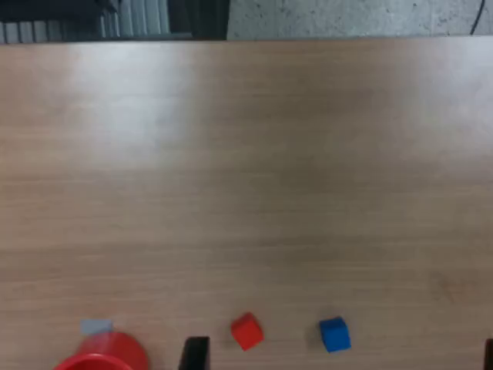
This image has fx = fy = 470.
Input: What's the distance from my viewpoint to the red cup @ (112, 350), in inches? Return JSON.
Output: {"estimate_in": 17.9}
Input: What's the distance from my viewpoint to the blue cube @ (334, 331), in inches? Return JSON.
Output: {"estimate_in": 19.7}
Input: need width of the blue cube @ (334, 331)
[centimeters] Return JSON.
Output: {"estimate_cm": 2.8}
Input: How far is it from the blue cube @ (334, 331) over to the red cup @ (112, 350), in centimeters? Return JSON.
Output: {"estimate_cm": 22.7}
